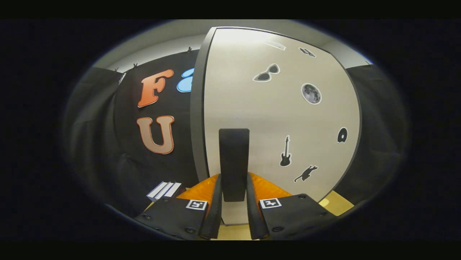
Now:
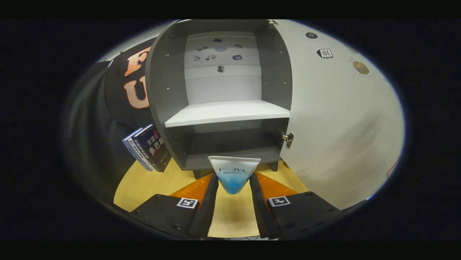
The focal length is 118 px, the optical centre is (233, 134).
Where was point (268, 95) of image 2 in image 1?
hidden
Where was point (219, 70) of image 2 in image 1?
hidden
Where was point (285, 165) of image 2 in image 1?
hidden
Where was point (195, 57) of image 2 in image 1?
hidden
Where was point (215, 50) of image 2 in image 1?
hidden
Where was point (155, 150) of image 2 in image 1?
hidden
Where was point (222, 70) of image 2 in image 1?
hidden
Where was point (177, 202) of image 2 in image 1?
on the gripper
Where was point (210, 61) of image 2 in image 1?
hidden
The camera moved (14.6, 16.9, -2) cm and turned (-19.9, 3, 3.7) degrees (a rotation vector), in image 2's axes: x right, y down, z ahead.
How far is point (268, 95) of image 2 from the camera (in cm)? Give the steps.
Same point in image 1: hidden, so can't triangulate
Estimated depth ≈ 50.6 cm
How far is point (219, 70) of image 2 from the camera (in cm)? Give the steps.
Same point in image 1: hidden, so can't triangulate
Estimated depth ≈ 50.2 cm
